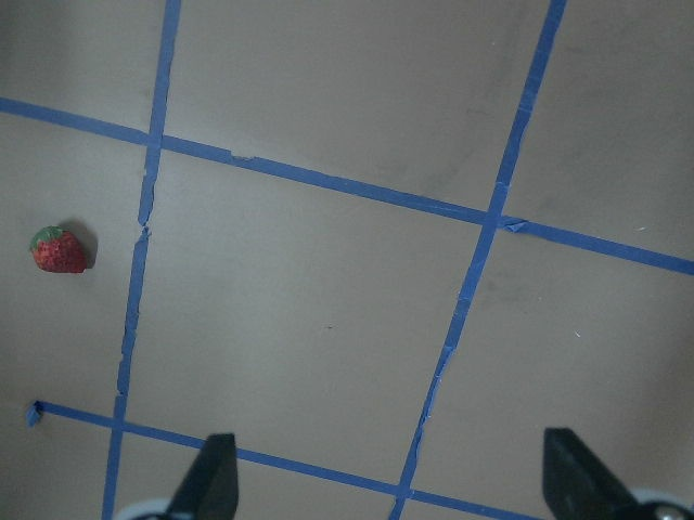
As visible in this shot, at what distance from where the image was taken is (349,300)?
377 millimetres

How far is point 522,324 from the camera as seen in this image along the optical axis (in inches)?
14.76

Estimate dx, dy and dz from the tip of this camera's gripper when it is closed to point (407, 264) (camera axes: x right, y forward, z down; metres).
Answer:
(0.030, 0.207, -0.055)

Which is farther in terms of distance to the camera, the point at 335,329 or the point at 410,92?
the point at 335,329

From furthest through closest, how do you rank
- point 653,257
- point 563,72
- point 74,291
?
1. point 74,291
2. point 653,257
3. point 563,72

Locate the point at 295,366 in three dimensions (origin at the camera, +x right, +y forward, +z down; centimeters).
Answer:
(-4.2, 39.4, 8.2)

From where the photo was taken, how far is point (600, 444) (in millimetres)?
399

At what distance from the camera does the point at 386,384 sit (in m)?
0.39

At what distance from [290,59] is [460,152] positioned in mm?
130

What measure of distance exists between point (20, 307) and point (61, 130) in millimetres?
144

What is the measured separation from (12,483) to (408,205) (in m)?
0.42

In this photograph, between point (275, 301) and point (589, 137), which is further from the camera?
point (275, 301)

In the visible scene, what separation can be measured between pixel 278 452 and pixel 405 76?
1.009ft

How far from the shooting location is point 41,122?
1.157ft

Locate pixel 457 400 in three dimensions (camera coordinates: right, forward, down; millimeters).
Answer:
(85, 395, 109)

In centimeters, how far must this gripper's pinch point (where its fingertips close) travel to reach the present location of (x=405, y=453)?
27.0

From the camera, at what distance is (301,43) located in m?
0.33

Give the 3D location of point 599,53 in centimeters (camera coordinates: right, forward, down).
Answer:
(16.1, 32.3, -13.4)

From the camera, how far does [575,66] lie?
0.33 m

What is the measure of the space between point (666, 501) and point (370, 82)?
0.41m

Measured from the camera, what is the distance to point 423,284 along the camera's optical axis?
1.216 ft

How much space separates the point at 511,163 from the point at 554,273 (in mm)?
87

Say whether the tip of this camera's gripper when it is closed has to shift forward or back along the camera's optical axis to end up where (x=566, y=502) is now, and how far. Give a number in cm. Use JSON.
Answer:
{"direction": "back", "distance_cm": 3.1}

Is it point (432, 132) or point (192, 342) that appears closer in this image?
point (432, 132)

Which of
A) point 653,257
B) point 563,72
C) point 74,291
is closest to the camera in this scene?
point 563,72

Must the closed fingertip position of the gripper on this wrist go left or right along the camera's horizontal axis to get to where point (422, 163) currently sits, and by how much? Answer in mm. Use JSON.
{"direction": "right", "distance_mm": 39}

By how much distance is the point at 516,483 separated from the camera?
1.353 feet
